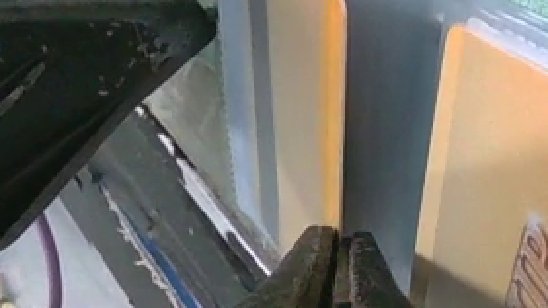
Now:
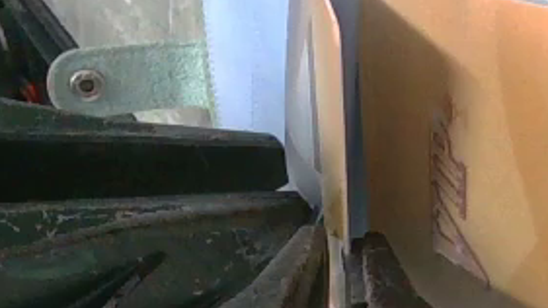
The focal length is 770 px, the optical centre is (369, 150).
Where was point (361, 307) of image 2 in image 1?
on the gripper
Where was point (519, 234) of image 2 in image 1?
out of view
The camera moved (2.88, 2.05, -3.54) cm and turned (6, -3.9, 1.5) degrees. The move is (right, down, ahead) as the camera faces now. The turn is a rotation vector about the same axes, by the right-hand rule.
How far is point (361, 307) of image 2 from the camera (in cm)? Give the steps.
Same point in image 1: it moves with the camera, so can't triangulate
Depth ≈ 10.2 cm
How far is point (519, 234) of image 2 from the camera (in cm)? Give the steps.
Same point in image 1: out of view, so can't triangulate
Depth ≈ 12.1 cm
